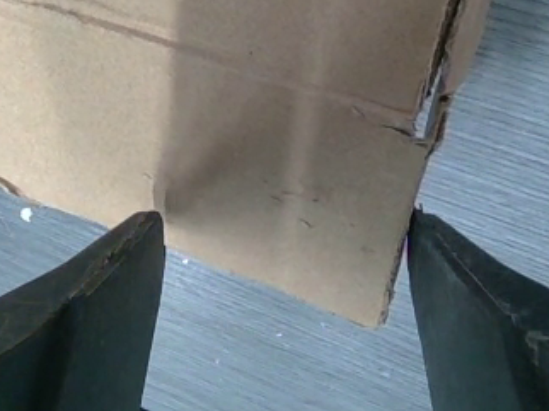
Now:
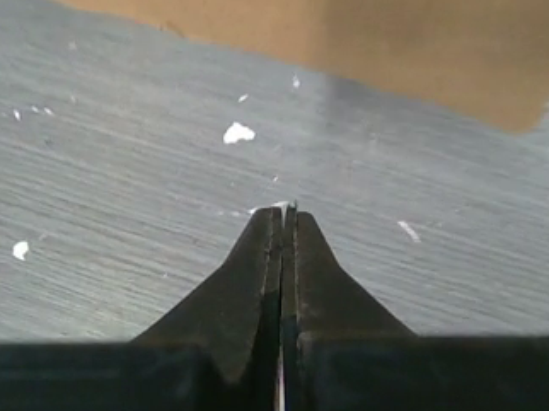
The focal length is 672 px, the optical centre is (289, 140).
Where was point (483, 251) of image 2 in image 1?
hidden
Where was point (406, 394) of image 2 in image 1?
on the gripper
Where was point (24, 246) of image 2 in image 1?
[29, 213]
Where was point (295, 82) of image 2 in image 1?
hidden
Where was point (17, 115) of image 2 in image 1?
hidden
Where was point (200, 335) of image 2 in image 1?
on the gripper
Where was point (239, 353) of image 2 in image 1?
on the gripper
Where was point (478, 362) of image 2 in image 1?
on the gripper
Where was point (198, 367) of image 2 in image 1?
on the gripper
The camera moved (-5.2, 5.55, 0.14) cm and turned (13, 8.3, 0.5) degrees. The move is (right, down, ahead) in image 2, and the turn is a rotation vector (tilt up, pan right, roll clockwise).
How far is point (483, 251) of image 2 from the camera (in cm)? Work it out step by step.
Match in image 1: hidden, so can't triangulate
Depth ≈ 21.7 cm
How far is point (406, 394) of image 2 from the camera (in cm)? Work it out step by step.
Match in image 1: it moves with the camera, so can't triangulate
Depth ≈ 3.3 cm
